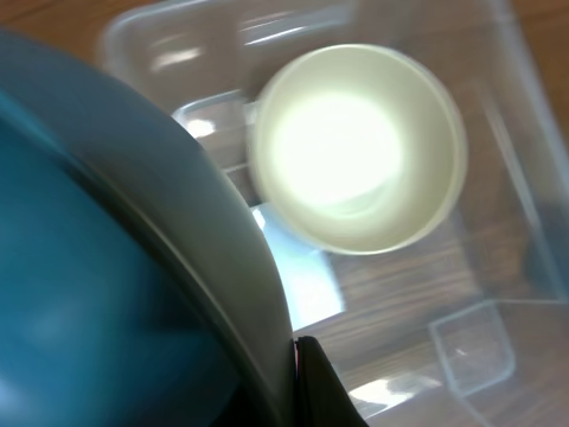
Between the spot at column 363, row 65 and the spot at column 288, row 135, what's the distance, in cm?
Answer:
About 9.1 cm.
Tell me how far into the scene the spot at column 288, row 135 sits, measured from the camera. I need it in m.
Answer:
About 0.363 m.
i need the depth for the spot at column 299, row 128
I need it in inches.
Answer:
About 14.5 in.
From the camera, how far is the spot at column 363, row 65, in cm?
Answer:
About 32.2 cm.
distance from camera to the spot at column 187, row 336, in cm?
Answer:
About 12.3 cm.
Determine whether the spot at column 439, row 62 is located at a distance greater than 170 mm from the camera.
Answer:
Yes.
